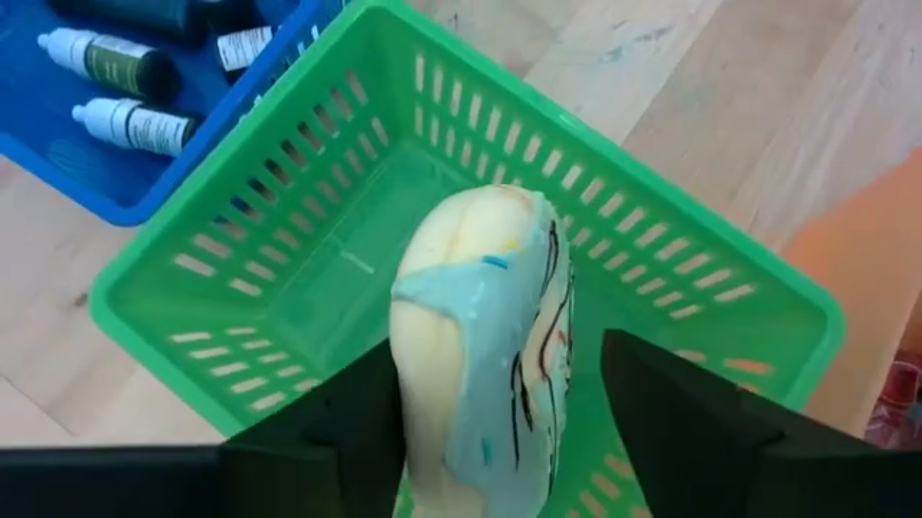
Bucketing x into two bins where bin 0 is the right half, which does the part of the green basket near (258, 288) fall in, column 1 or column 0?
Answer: column 1
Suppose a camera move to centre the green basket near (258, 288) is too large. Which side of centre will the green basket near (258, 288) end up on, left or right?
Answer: right
